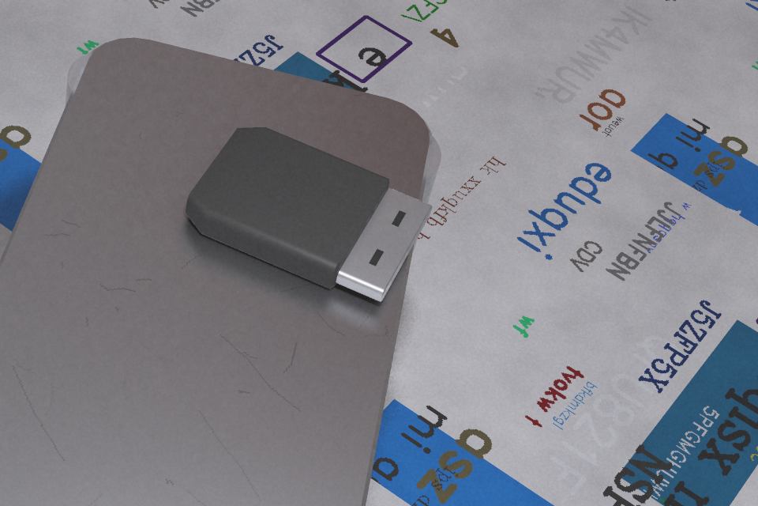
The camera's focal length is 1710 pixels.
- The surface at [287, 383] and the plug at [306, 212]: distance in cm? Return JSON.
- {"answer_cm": 4.7}
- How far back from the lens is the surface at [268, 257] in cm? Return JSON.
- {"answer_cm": 40.6}
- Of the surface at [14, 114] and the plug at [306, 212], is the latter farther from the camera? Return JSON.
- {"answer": false}
